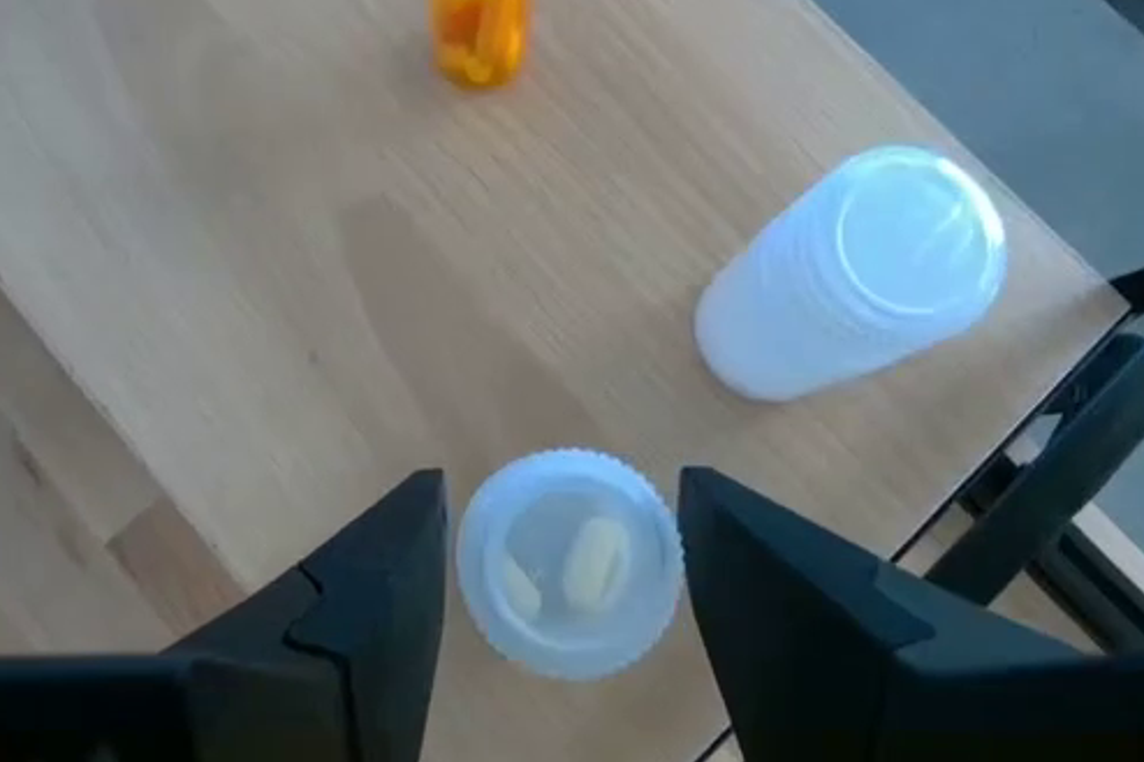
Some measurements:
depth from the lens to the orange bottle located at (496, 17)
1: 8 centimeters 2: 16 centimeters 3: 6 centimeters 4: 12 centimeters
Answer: 2: 16 centimeters
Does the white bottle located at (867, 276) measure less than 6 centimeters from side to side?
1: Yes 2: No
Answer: 1: Yes
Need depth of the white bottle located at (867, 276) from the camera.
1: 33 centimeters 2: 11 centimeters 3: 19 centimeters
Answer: 2: 11 centimeters
